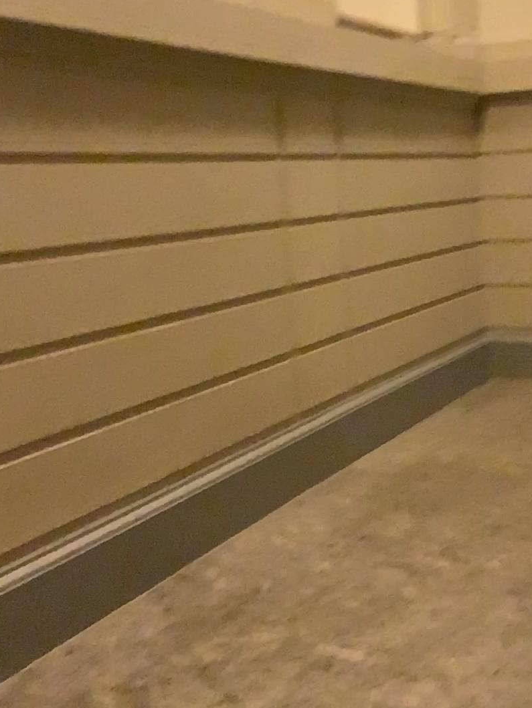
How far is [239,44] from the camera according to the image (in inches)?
171

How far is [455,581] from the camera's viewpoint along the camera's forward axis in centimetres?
377

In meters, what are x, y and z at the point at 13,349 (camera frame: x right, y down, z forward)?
(-0.79, -0.01, 3.39)

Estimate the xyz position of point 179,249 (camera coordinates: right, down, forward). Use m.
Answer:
(-0.34, -0.41, 4.20)

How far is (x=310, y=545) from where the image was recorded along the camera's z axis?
4249 millimetres

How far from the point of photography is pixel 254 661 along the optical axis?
10.8 ft

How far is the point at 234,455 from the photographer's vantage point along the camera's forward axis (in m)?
4.59

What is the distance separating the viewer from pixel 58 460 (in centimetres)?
362

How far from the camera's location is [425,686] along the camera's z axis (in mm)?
3033

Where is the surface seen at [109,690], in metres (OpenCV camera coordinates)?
(-0.45, 0.96, 3.15)

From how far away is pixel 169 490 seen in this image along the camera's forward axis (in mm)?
4176

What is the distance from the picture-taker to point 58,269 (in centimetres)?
356
